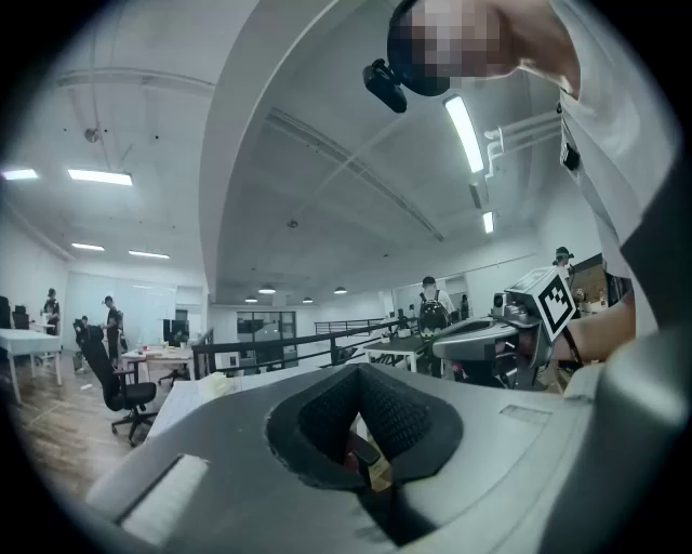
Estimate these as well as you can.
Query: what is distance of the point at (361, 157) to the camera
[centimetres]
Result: ~220.7 cm.
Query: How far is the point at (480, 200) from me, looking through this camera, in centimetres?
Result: ~228.3 cm.
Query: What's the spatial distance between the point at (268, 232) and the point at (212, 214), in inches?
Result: ~98.6 in.
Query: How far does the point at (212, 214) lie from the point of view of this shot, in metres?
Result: ~1.325 m.
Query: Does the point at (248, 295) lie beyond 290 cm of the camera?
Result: Yes.
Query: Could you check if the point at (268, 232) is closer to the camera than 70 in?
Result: No.
